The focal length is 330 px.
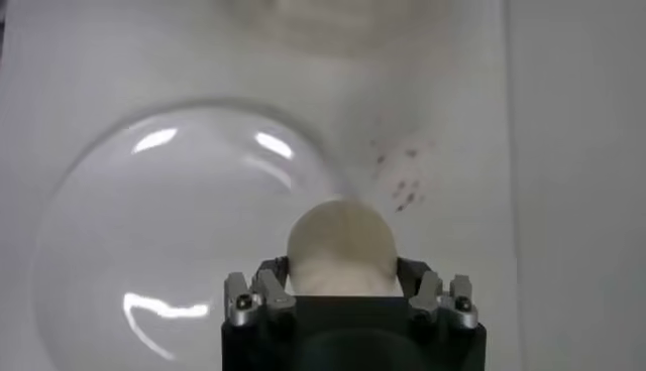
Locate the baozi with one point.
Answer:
(340, 244)

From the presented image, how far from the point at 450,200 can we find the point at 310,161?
0.178m

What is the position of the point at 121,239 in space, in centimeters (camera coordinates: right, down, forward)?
(-19.9, 5.1, 31.9)

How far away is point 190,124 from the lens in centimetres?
33.5

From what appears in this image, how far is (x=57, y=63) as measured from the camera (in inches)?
12.80

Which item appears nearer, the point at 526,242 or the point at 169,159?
the point at 169,159

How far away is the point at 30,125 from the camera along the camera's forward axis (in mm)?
316

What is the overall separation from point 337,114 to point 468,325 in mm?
279

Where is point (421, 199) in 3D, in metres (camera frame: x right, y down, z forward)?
(0.112, 0.014, 0.392)

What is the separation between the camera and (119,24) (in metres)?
0.339

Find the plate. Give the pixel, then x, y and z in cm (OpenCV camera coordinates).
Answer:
(152, 232), at (-17.3, 4.5, 32.7)

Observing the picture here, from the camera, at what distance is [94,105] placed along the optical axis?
0.329 meters

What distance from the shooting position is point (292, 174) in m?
0.357

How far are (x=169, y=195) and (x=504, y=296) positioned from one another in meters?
0.406

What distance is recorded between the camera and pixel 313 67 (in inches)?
14.87

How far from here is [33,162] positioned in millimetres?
314

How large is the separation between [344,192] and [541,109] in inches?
10.97

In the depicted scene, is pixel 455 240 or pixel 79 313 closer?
pixel 79 313
